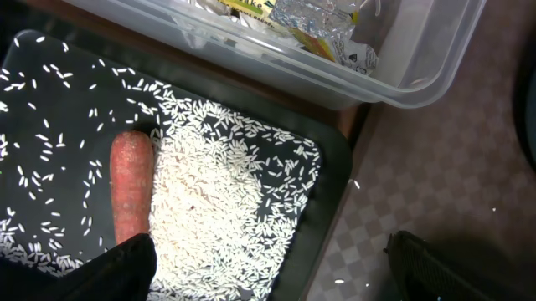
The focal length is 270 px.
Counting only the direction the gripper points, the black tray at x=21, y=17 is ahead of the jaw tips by 0.15 meters.
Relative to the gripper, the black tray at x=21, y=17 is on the left.
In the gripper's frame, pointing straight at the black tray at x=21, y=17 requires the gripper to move up.
